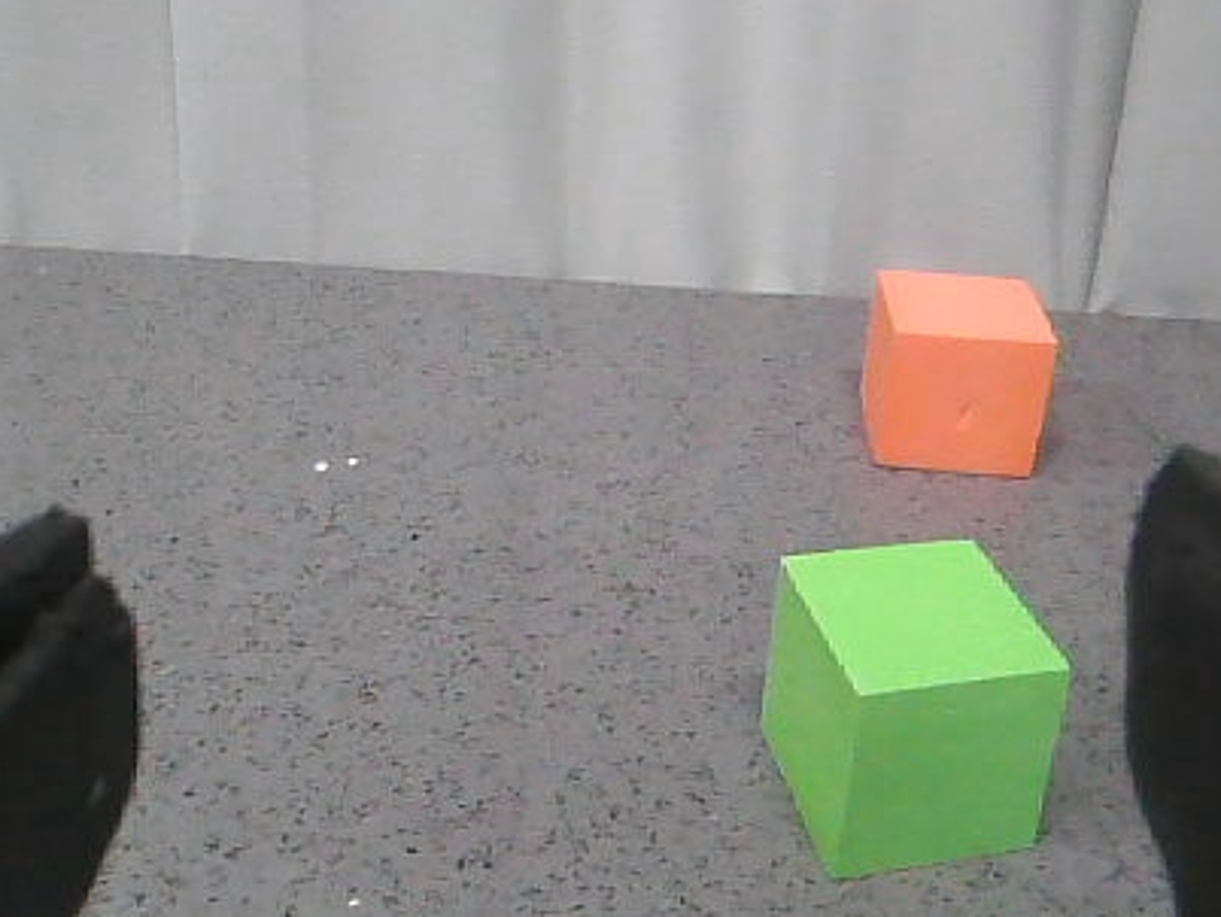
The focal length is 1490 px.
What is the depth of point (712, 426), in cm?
60.7
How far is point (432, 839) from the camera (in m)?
0.399
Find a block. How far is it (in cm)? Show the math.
Pixel: (918, 690)
Edge pixels: (900, 548), (932, 862)
Span in pixels = sqrt((932 - 900)**2 + (862 - 548)**2) = 316 px
True span ~ 8.3 cm
Depth = focal length * true span / span in pixels = 1490 * 8.3 / 316 = 39.1 cm
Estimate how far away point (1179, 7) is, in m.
0.660
